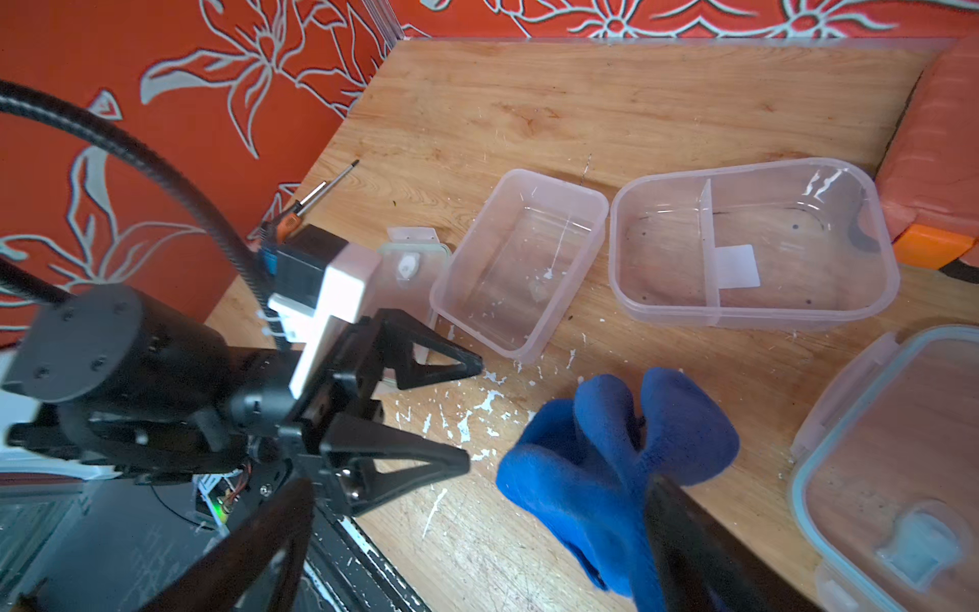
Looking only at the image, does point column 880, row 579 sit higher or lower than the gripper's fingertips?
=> lower
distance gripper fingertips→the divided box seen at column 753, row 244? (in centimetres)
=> about 39.4 centimetres
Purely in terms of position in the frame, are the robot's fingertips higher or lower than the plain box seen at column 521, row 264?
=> lower
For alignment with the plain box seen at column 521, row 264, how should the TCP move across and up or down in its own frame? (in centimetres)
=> right by 5.1 centimetres, down by 7.4 centimetres
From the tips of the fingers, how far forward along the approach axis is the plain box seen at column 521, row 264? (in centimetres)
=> about 35.3 centimetres
